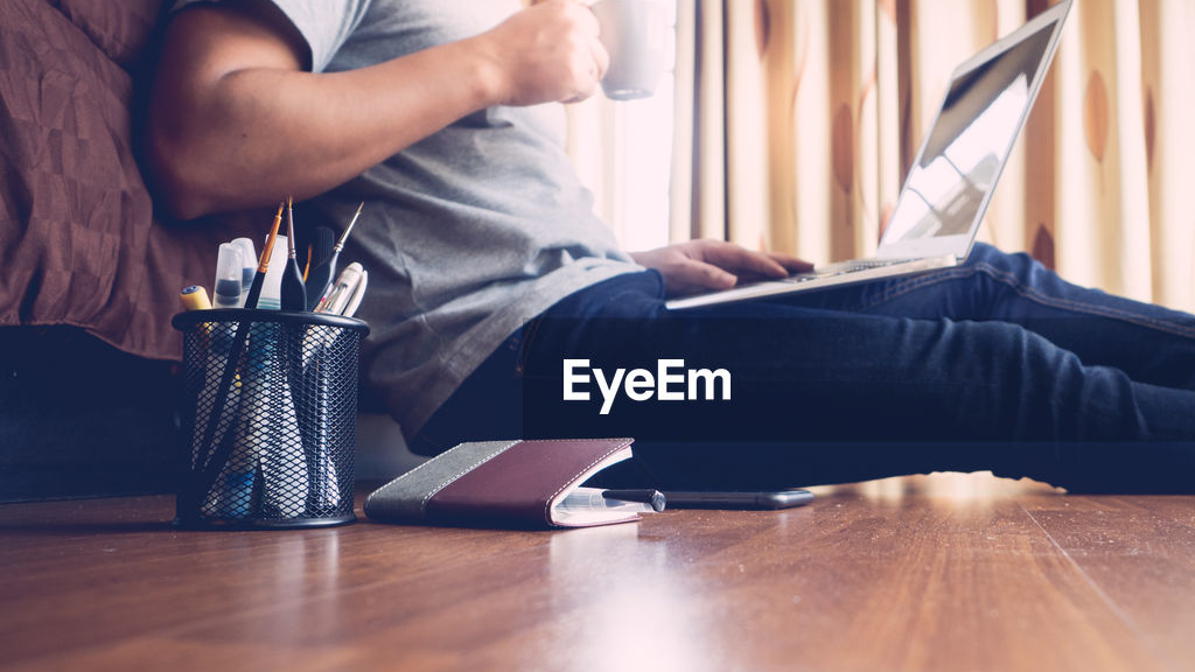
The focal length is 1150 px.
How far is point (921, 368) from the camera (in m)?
0.707
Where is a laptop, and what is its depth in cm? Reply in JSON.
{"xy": [944, 167], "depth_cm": 92.4}
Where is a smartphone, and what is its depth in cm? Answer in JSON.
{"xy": [740, 499], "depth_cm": 63.8}
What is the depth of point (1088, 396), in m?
0.716
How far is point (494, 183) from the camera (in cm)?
80.4
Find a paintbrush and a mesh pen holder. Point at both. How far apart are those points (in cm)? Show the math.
Paintbrush: pixel (292, 268), depth ≈ 53.8 cm
Mesh pen holder: pixel (266, 418), depth ≈ 52.4 cm
Difference in the image plane ≈ 7.0 cm
Depth difference = 53.8 - 52.4 = 1.4 cm
Distance = sqrt(difference in the image plane^2 + depth difference^2) = sqrt(7.0^2 + 1.4^2) = 7.1 cm
